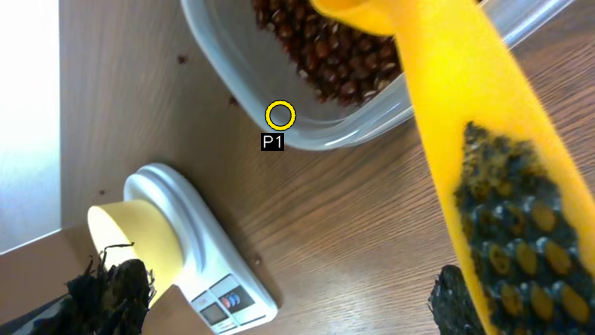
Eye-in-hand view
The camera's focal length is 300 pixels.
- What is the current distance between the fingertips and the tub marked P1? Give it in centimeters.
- About 6.5 centimeters.
